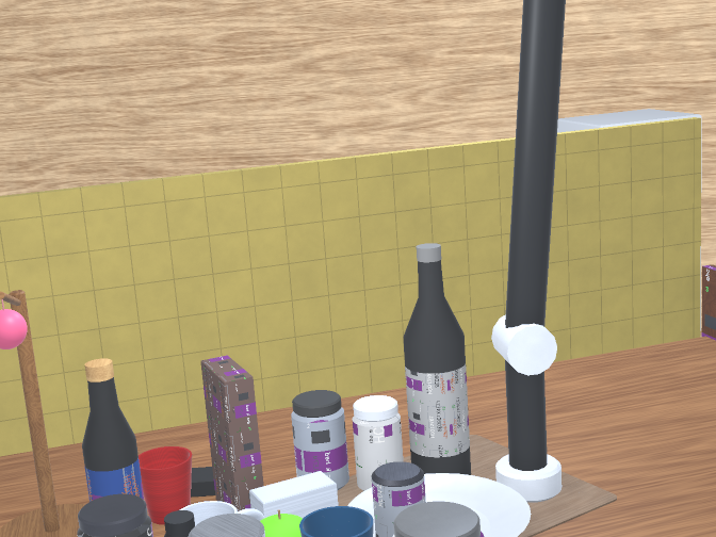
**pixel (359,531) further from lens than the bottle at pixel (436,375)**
no

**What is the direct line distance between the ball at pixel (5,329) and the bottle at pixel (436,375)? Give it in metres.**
0.52

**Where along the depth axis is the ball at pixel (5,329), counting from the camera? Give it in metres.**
1.03

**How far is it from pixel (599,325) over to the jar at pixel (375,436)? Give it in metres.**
0.67

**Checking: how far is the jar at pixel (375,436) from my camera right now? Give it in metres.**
1.30

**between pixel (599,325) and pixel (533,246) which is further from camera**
pixel (599,325)

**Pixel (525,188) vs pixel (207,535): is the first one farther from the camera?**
yes

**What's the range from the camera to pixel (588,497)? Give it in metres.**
1.28

